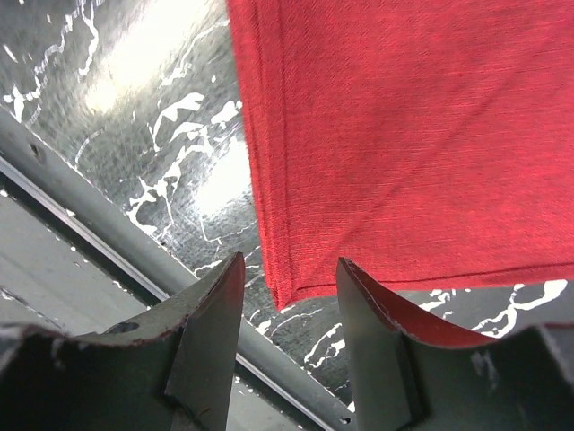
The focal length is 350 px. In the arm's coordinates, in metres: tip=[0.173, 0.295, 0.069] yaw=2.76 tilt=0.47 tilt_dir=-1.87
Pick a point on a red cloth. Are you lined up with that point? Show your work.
Red cloth: pixel (409, 125)
Spot straight below the gripper: (291, 215)
Error right in the picture ≈ 0.061 m
Error up in the picture ≈ 0.050 m
Picture right, in the arm's axes = (cos(yaw), sin(yaw)) = (cos(2.76), sin(2.76)) = (-0.928, 0.372)
Picture up, in the arm's axes = (-sin(yaw), cos(yaw)) = (-0.372, -0.928)
Move = error right × picture right + error up × picture up = 0.061 × (-0.928, 0.372) + 0.050 × (-0.372, -0.928) = (-0.075, -0.024) m
Goal = tip + move = (0.173, 0.295) + (-0.075, -0.024) = (0.098, 0.271) m
Distance to move = √((-0.075)² + (-0.024)²) = 0.079 m
Lined up (within 0.02 m)? 0.079 ≥ 0.02, so no
